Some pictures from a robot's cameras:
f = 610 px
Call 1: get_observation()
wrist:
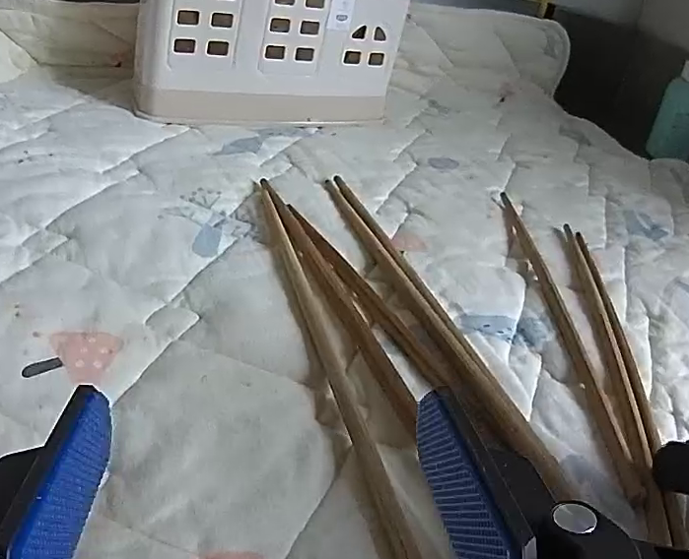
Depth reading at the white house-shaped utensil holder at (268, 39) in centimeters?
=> 37.7
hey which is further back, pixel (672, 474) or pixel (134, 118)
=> pixel (134, 118)
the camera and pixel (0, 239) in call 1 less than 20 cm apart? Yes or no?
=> no
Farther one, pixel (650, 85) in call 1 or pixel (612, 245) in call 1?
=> pixel (650, 85) in call 1
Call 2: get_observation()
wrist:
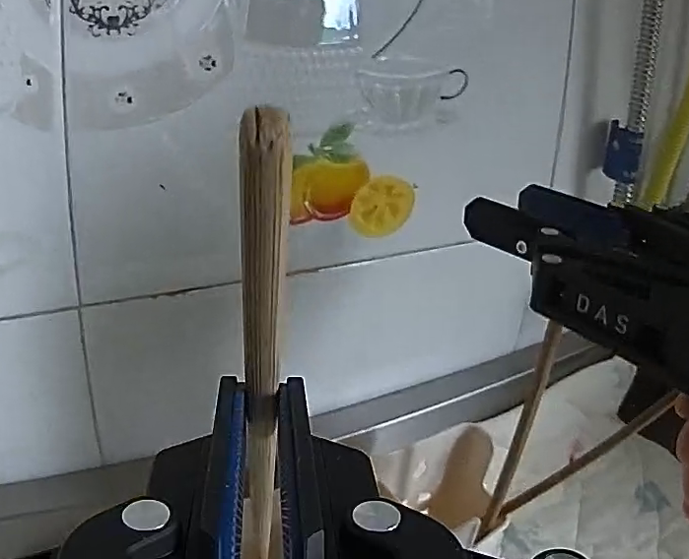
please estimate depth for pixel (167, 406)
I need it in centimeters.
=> 33.4
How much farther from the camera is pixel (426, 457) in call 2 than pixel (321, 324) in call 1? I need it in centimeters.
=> 11.0
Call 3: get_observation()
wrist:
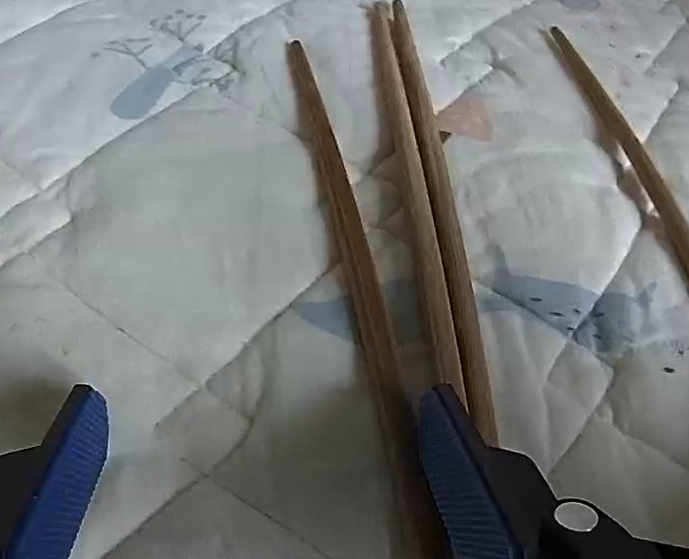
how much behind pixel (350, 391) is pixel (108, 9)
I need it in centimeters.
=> 7.0
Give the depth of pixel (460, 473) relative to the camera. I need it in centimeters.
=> 10.0
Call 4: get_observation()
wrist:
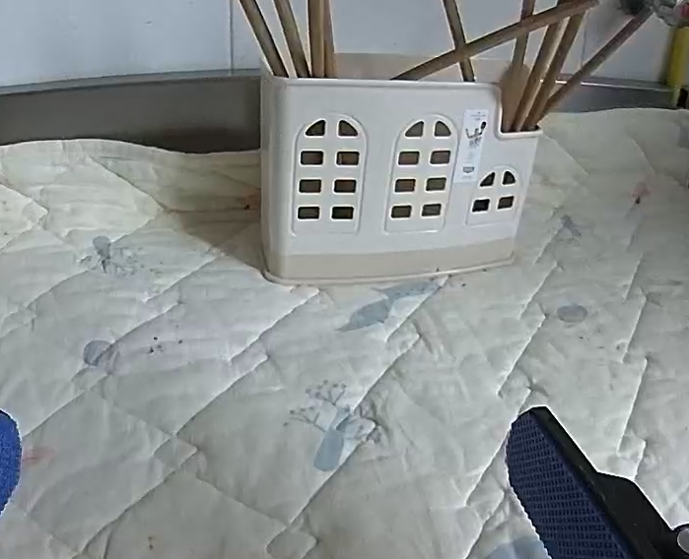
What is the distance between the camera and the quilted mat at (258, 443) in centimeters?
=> 29.0
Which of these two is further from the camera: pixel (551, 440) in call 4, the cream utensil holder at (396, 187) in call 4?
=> cream utensil holder at (396, 187) in call 4
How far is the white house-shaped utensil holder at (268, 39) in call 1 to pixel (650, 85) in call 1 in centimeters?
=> 56.7
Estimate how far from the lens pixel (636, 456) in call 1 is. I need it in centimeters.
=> 21.6
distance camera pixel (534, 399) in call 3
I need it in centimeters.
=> 14.1
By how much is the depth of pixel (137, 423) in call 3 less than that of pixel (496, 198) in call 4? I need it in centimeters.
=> 29.6
